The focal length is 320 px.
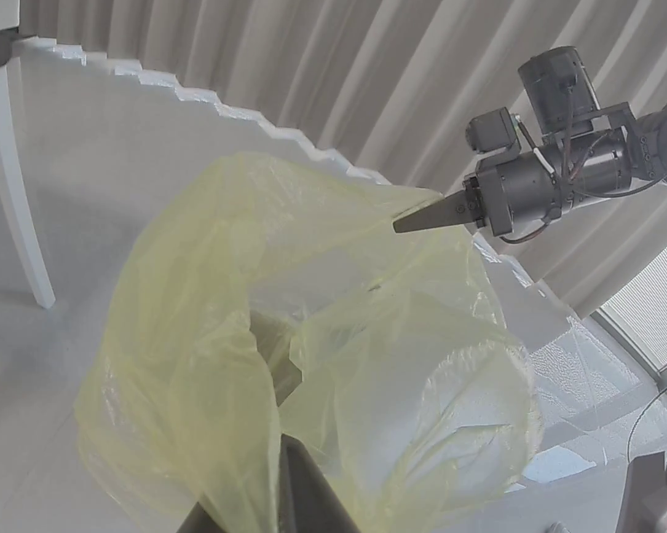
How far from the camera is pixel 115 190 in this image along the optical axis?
2.264 ft

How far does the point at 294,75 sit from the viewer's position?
44.55 inches

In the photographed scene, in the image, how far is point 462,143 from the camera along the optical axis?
3.889ft

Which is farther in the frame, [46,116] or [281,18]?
[281,18]

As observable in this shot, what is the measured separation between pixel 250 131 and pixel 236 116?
0.134m

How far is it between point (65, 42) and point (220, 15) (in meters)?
0.951

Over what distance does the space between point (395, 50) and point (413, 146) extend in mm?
364

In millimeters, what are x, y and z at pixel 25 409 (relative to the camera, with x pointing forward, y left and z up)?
(312, 456, -226)

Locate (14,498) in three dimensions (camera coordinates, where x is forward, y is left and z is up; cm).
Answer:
(22.9, 41.7, -33.2)

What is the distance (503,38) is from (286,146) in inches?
35.67

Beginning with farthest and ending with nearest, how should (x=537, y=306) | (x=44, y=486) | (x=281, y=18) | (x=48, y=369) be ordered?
(x=537, y=306) → (x=281, y=18) → (x=48, y=369) → (x=44, y=486)

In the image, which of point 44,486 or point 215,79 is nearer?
point 44,486

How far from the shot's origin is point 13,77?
82.0cm

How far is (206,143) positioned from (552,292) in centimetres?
181.5

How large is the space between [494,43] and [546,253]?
0.995 m

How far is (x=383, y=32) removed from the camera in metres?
1.004

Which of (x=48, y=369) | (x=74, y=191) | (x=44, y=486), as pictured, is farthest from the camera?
(x=74, y=191)

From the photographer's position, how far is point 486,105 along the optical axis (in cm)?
107.1

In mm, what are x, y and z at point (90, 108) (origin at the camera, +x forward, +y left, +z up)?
(886, 868, 609)

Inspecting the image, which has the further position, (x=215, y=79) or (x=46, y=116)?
(x=215, y=79)

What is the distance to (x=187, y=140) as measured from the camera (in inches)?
39.11

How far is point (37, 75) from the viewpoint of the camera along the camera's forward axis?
2.947ft

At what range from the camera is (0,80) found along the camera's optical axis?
0.176 metres
